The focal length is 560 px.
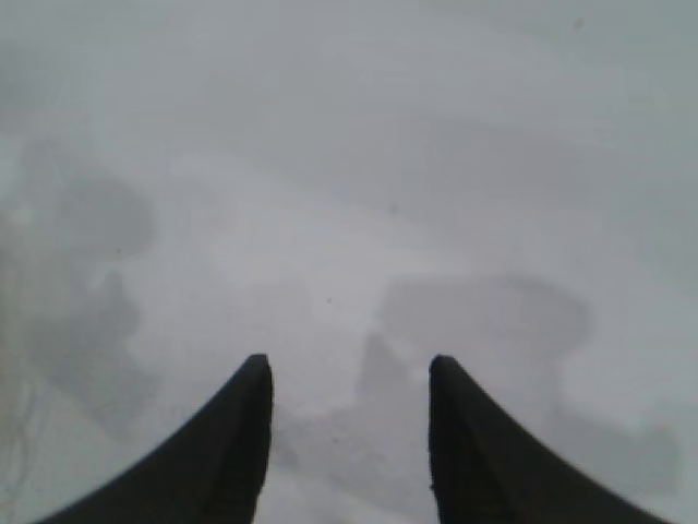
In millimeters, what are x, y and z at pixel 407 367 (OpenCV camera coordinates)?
(23, 50, 239)

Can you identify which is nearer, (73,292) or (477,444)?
(477,444)

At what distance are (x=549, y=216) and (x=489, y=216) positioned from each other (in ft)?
0.082

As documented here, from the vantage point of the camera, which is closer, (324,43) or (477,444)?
(477,444)

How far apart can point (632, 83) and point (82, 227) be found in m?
0.278

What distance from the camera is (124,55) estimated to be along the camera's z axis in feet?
1.061

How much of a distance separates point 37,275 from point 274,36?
17.8cm

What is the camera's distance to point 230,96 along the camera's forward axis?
11.75 inches

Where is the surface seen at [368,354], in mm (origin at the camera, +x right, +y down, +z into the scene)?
(7, 45, 244)

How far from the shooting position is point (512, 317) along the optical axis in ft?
0.769

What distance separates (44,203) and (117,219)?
4.9 centimetres

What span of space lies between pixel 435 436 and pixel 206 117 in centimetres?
23.5

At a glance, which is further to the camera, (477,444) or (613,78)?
(613,78)

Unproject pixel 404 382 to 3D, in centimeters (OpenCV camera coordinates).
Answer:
(2.2, 5.6, 23.7)

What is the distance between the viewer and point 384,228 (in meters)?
0.258

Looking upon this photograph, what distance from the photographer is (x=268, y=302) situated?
0.262 meters

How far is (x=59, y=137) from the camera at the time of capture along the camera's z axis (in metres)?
0.319

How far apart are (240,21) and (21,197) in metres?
0.156

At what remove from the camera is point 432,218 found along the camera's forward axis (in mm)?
254

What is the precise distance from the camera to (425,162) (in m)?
0.262

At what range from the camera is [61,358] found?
0.282m
